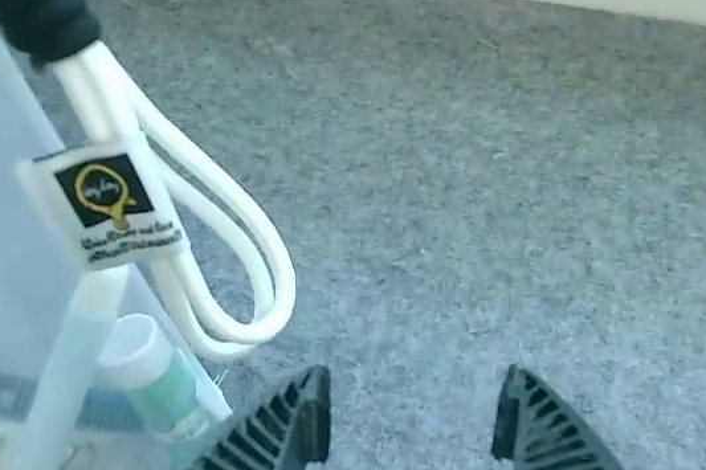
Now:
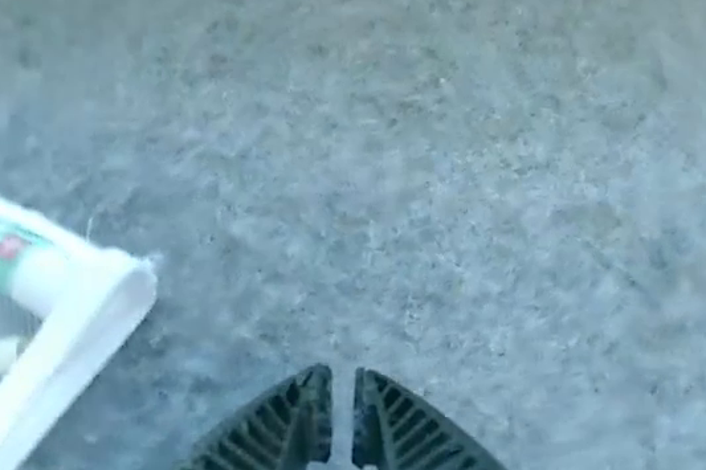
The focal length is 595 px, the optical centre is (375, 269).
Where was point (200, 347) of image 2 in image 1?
hidden
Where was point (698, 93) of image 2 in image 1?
[615, 284]
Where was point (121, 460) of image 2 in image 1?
out of view
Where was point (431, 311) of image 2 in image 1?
[398, 444]
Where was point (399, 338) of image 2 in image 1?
[372, 464]
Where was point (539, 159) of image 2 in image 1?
[491, 326]
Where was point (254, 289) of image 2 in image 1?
hidden
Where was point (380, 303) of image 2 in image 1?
[360, 434]
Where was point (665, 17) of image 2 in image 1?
[597, 216]
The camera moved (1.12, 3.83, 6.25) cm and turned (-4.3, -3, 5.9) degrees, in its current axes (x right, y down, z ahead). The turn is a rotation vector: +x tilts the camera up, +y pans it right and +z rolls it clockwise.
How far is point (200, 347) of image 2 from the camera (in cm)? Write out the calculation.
Same point in image 1: hidden, so can't triangulate
Estimated depth ≈ 18.5 cm
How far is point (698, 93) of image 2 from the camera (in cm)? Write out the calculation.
Same point in image 1: (615, 284)
Lens distortion: small
Corrected for the turn = (615, 284) rotated by (4.3, 3, -5.9) degrees = (651, 212)
Parallax in y = 212 − 93 = 119 px
Pixels from centre = 212 − 269 = -57 px
Depth = (focal length × move down − pixels from centre × move ahead) ÷ parallax = (595 × 3.83 − (-57) × 6.25) ÷ 119 = (2278.85 − (-356.25)) ÷ 119 = 2635.1 ÷ 119 = 22.1 cm
